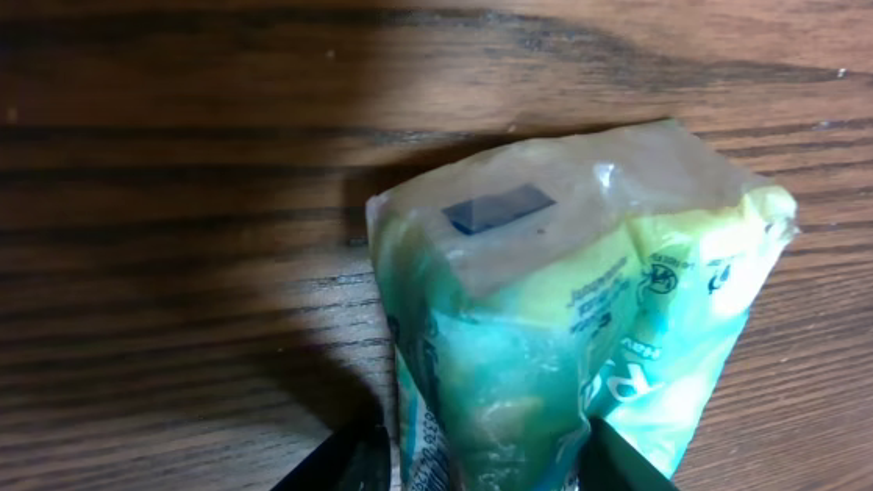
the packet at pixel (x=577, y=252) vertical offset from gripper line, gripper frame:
Up 5 centimetres
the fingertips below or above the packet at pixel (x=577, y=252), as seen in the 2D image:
Below
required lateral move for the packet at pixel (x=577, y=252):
Right
